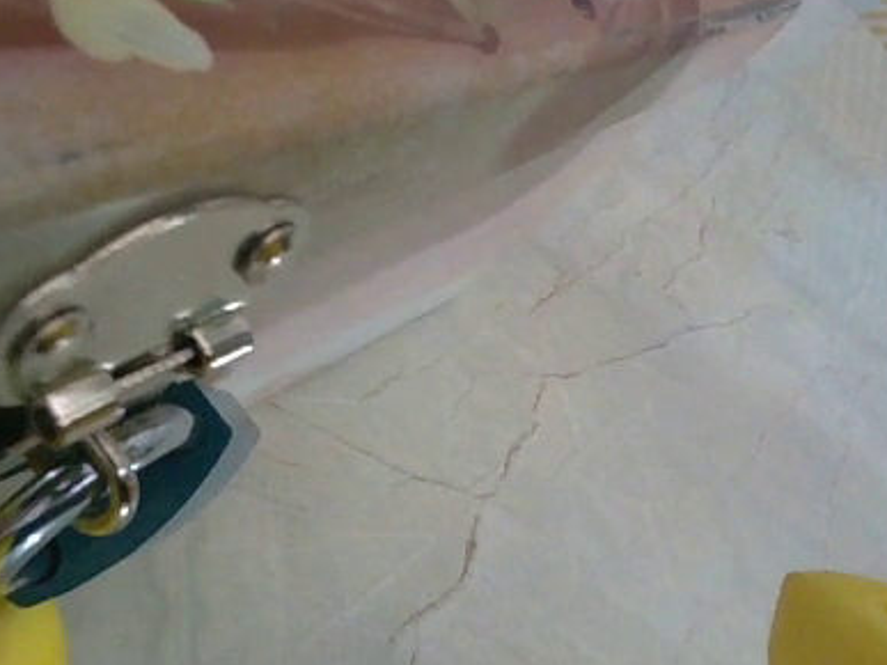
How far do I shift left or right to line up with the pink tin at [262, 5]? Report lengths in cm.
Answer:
Roughly 1.2 cm to the left for the pink tin at [262, 5].
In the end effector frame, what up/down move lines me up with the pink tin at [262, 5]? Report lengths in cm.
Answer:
6.2 cm up.
